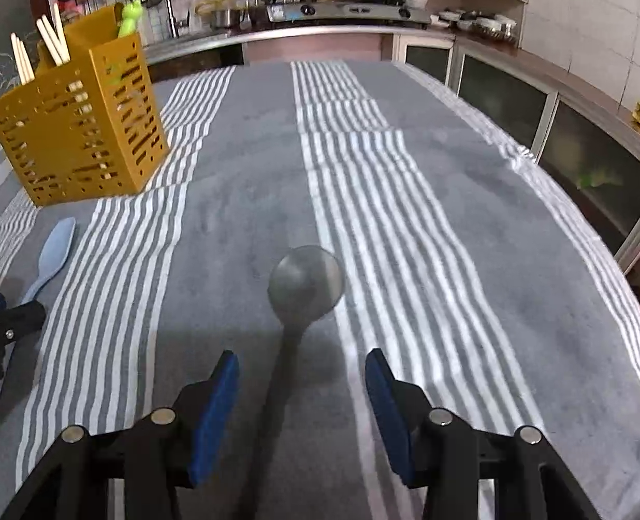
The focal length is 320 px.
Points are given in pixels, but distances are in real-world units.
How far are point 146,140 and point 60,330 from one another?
17.2 cm

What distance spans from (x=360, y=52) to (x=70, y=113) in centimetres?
117.7

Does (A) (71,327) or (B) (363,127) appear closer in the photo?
(A) (71,327)

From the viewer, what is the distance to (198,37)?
92.8 centimetres

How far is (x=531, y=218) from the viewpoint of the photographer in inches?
7.43

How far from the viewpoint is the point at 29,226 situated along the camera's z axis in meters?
0.208

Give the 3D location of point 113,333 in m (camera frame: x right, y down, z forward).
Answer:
(-0.110, 0.039, 0.142)

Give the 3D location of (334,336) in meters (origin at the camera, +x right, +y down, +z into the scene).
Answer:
(0.007, 0.035, 0.142)

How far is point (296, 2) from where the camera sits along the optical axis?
0.863 meters

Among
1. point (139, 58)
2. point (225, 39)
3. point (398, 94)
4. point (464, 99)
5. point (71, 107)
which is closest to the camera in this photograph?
point (71, 107)

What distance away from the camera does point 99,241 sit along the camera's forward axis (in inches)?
7.46

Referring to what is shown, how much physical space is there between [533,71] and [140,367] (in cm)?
128.8

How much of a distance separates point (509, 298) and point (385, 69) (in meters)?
0.424

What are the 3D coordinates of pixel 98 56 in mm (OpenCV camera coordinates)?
(-148, -144, 146)

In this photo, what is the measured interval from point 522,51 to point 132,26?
1679 millimetres

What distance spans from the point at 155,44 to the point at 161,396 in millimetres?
1467

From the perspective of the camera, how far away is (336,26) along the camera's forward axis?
0.892 metres

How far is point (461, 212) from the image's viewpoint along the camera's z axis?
19.6cm

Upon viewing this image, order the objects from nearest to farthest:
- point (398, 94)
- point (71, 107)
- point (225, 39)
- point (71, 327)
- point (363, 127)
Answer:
point (71, 327)
point (71, 107)
point (363, 127)
point (398, 94)
point (225, 39)

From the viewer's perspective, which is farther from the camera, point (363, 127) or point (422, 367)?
point (363, 127)

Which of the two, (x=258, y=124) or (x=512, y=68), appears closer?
(x=258, y=124)

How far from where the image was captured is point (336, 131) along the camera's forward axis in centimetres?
26.8

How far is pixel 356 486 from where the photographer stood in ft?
0.318
